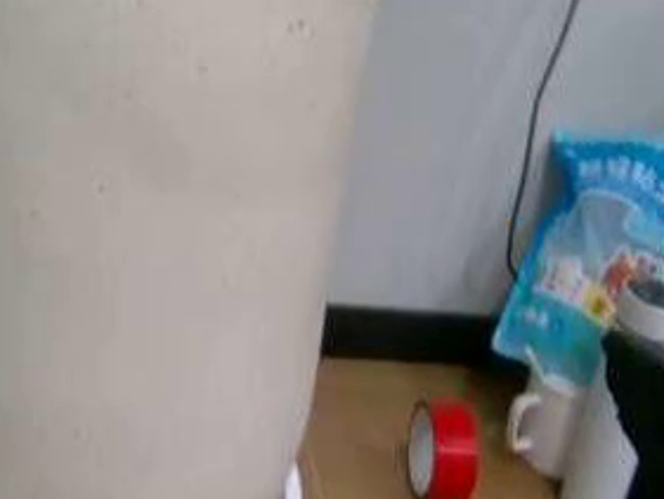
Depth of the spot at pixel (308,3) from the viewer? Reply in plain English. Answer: The range from the camera to the spot at pixel (308,3) is 42.2 cm.
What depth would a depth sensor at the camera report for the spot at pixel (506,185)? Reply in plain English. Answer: In this image, the depth of the spot at pixel (506,185) is roughly 108.0 cm.
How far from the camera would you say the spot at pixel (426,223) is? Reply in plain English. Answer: Relative to the camera, the spot at pixel (426,223) sits at a depth of 107.4 cm.
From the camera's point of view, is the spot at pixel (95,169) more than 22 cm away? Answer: yes
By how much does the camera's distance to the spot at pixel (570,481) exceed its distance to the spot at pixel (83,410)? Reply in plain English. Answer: The front-to-back separation from the spot at pixel (83,410) back to the spot at pixel (570,481) is 49.5 cm.
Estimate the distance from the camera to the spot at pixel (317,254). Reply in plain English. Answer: The estimated depth of the spot at pixel (317,254) from the camera is 51.7 cm.
